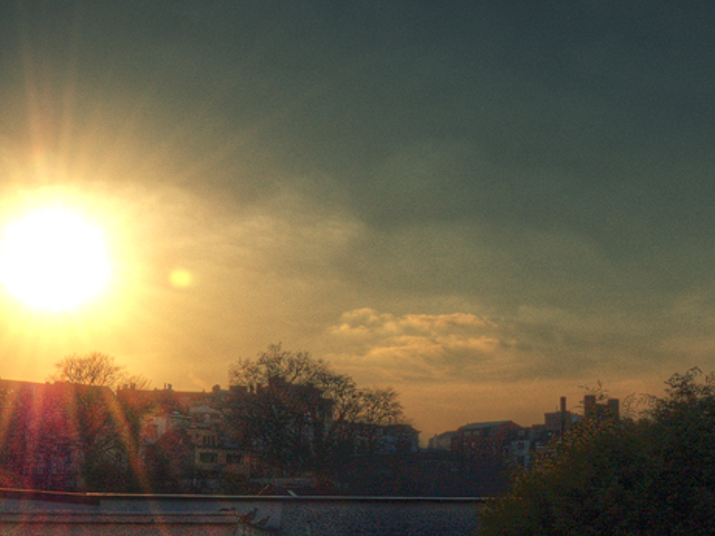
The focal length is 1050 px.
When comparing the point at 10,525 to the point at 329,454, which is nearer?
the point at 10,525

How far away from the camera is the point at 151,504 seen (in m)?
27.5

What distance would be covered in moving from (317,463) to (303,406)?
4121mm

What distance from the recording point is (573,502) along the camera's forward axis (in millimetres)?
19303

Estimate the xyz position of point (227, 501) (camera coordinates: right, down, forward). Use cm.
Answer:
(-303, 562, 2665)

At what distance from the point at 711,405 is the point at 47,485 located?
54031 mm

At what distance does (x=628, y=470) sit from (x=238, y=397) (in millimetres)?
53201

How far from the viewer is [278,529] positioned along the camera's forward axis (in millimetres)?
25299

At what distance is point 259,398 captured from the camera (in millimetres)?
70363

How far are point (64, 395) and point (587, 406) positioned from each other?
171 feet

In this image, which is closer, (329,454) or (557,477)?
(557,477)

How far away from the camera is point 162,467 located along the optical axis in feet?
235

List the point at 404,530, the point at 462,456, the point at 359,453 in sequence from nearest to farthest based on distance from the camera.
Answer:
the point at 404,530 < the point at 462,456 < the point at 359,453

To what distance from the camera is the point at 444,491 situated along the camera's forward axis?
42.4 m

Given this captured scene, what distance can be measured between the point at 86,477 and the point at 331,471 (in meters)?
14.0

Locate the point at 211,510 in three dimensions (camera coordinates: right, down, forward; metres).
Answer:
(-3.24, 5.57, 25.48)

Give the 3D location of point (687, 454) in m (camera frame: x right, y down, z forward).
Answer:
(6.14, 3.50, 19.01)

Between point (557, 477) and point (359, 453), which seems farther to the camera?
point (359, 453)

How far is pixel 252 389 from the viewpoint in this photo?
70.7m

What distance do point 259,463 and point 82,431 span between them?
35.9 ft

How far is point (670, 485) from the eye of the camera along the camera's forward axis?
18807 mm

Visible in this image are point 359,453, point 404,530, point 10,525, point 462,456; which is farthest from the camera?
point 359,453

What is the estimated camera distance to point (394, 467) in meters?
58.3
